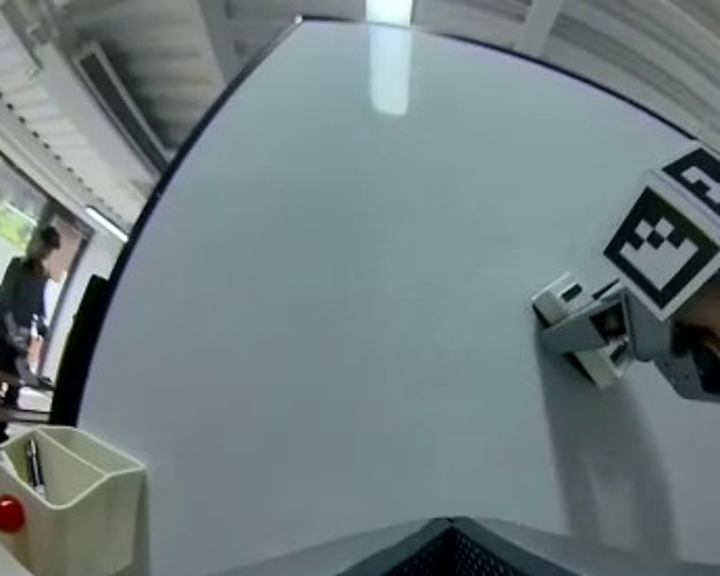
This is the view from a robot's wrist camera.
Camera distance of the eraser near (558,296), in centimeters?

Around 25.2 centimeters.

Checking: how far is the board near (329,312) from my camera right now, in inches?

Around 11.9 inches.

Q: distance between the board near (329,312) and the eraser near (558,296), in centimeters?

Around 21.6 centimeters.

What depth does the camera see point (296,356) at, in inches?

Around 11.4 inches.

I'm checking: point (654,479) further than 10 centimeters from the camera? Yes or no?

Yes.

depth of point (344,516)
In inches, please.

Around 8.9 inches.

